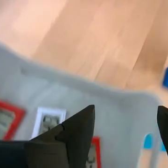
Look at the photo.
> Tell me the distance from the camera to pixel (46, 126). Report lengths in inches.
8.0 in
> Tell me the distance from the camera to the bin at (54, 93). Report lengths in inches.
8.4 in
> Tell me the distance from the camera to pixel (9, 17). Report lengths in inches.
9.3 in
